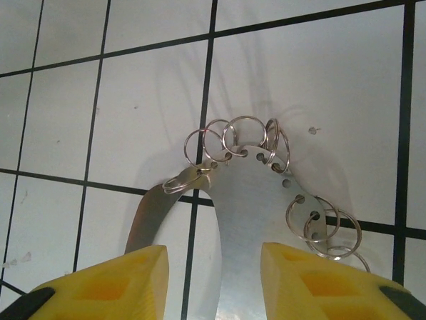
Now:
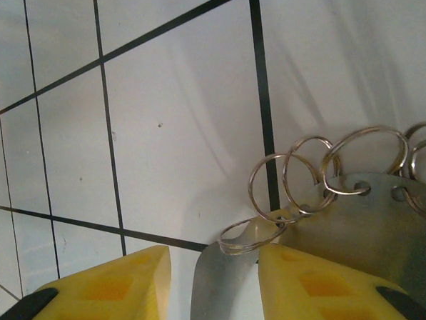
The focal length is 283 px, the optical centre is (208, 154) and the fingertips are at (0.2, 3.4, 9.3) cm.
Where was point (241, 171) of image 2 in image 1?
[180, 141]
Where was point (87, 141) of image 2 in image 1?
[72, 112]
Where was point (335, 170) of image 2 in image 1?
[234, 141]
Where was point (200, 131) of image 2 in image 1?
[162, 114]
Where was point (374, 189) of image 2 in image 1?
[249, 153]
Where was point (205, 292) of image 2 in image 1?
[141, 223]
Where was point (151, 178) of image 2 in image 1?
[120, 144]
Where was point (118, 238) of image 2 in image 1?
[80, 189]
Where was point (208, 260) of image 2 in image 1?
[148, 200]
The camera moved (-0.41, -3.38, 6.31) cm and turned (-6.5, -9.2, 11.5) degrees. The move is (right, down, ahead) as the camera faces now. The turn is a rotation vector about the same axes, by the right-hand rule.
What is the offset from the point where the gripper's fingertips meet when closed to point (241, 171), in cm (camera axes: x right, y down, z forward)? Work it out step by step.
Same point in image 1: (180, 141)
Lens distortion: small
Without the rotation = (180, 141) rotated by (6.5, 9.2, -11.5) degrees = (220, 110)
Shift in y = 110 − 171 = -61 px
Pixels from centre = 110 − 154 = -44 px
Depth = (focal length × move down − pixels from centre × move ahead) / shift = (283 × (-3.38) − (-44) × 6.31) / (-61) = (-956.54 − (-277.64)) / (-61) = -678.9 / (-61) = 11.1 cm
Right of the camera = (x − centre x) × depth / focal length = (241 − 208) × 11.1 / 283 = 1.3 cm
Down from the camera = (y − centre y) × depth / focal length = (171 − 154) × 11.1 / 283 = 0.7 cm
Offset = (right, down, depth) − fingertips = (1.3, 0.7, 11.1) − (0.2, 3.4, 9.3) = (1.1, -2.7, 1.8) cm
Between the fingers? no
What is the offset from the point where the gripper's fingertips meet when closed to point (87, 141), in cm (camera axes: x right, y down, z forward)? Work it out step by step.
Same point in image 1: (72, 112)
Lens distortion: small
Without the rotation = (72, 112) rotated by (6.5, 9.2, -11.5) degrees = (114, 105)
Shift in y = 105 − 141 = -36 px
Pixels from centre = 105 − 154 = -49 px
Depth = (focal length × move down − pixels from centre × move ahead) / shift = (283 × (-3.38) − (-49) × 6.31) / (-36) = (-956.54 − (-309.19)) / (-36) = -647.35 / (-36) = 18.0 cm
Right of the camera = (x − centre x) × depth / focal length = (87 − 208) × 18.0 / 283 = -7.7 cm
Down from the camera = (y − centre y) × depth / focal length = (141 − 154) × 18.0 / 283 = -0.8 cm
Offset = (right, down, depth) − fingertips = (-7.7, -0.8, 18.0) − (0.2, 3.4, 9.3) = (-7.9, -4.2, 8.7) cm
Between the fingers? no
